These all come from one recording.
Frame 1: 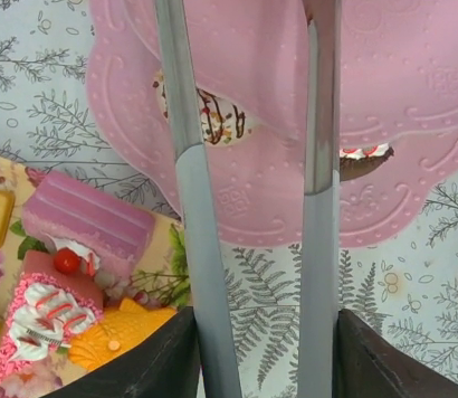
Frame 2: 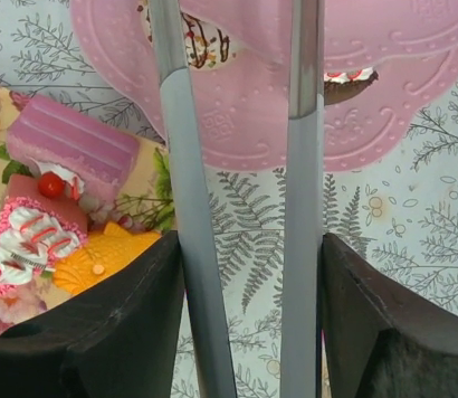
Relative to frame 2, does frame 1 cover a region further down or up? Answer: up
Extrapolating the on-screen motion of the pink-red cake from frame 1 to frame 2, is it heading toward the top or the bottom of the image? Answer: the top
